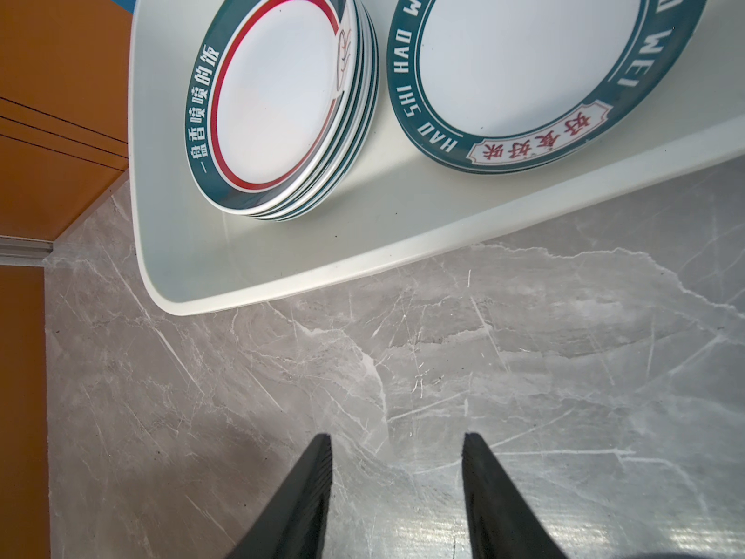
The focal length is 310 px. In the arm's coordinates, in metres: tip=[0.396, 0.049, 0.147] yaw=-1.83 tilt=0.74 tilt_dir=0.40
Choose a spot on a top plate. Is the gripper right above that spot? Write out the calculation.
Top plate: at (513, 78)
Spot straight below the gripper: (490, 367)
Gap right in the image ≈ 0.023 m
Gap up in the image ≈ 0.179 m
Image right, in the arm's axes = (cos(yaw), sin(yaw)) = (cos(-1.83), sin(-1.83)) = (-0.256, -0.967)
Image up, in the arm's axes = (-sin(yaw), cos(yaw)) = (0.967, -0.256)
Move = gap right × image right + gap up × image up = 0.023 × (-0.256, -0.967) + 0.179 × (0.967, -0.256) = (0.167, -0.068) m
New position = tip + move = (0.396, 0.049) + (0.167, -0.068) = (0.563, -0.019) m
Distance to move = √(0.167² + (-0.068)²) = 0.180 m
Lined up (within 0.02 m)? 0.180 ≥ 0.02, so no
